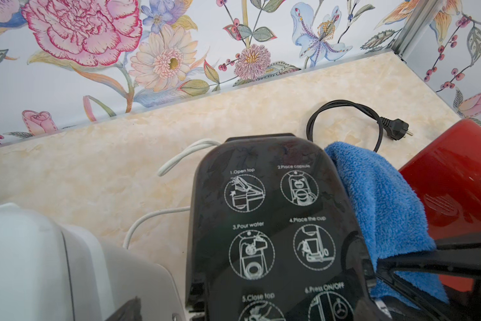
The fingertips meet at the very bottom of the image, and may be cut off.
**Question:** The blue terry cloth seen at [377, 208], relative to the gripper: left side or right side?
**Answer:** Right.

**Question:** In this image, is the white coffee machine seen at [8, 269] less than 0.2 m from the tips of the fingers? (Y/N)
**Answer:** Y.

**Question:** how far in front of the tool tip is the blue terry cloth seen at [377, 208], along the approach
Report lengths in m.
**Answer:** 0.075 m.

